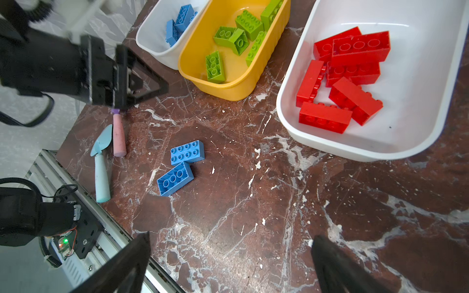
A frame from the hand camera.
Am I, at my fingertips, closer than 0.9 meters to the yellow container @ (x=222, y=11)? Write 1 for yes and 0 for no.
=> 1
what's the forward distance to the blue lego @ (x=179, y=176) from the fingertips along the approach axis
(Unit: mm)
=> About 191 millimeters.
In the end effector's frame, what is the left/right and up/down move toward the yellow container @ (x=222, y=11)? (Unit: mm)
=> Left: 8 millimeters, up: 176 millimeters.
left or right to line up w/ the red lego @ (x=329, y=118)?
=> Right.
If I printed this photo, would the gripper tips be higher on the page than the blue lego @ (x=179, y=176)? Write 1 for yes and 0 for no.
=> 0.
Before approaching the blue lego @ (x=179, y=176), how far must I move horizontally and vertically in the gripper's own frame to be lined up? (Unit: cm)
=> Left: 8.7 centimeters, down: 9.5 centimeters.
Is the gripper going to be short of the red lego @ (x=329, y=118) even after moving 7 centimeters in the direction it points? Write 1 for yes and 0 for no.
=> 1
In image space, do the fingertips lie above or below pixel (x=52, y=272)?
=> Above.
